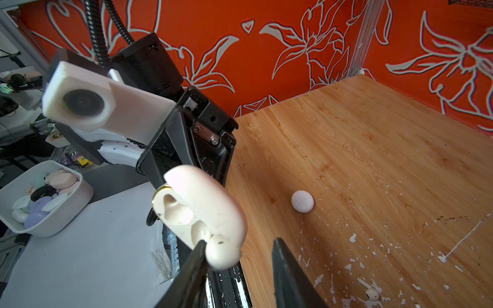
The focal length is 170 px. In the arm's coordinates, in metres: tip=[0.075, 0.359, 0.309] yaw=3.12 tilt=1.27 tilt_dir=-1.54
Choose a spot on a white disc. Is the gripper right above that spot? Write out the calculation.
White disc: at (302, 199)
Going straight down, the gripper lands at: (238, 247)
Error right in the image ≈ 0.101 m
Error up in the image ≈ 0.172 m
Image right, in the arm's axes = (cos(yaw), sin(yaw)) = (cos(3.12), sin(3.12)) = (-1.000, 0.022)
Image up, in the arm's axes = (-sin(yaw), cos(yaw)) = (-0.022, -1.000)
Move = error right · image right + error up · image up = 0.101 · (-1.000, 0.022) + 0.172 · (-0.022, -1.000) = (-0.105, -0.170) m
Target = tip + move = (0.075, 0.359) + (-0.105, -0.170) = (-0.030, 0.189) m
Distance to move = √((-0.105)² + (-0.170)²) = 0.200 m
Lined up (within 0.02 m)? 0.200 ≥ 0.02, so no
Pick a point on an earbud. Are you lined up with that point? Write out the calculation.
Earbud: at (372, 293)
Going straight down, the gripper lands at: (238, 247)
Error right in the image ≈ 0.177 m
Error up in the image ≈ 0.014 m (measured in the arm's xy plane; from this camera angle, the point appears below the landing spot)
Image right, in the arm's axes = (cos(yaw), sin(yaw)) = (cos(3.12), sin(3.12)) = (-1.000, 0.022)
Image up, in the arm's axes = (-sin(yaw), cos(yaw)) = (-0.022, -1.000)
Move = error right · image right + error up · image up = 0.177 · (-1.000, 0.022) + 0.014 · (-0.022, -1.000) = (-0.177, -0.010) m
Target = tip + move = (0.075, 0.359) + (-0.177, -0.010) = (-0.102, 0.349) m
Distance to move = √((-0.177)² + (-0.010)²) = 0.177 m
Lined up (within 0.02 m)? 0.177 ≥ 0.02, so no
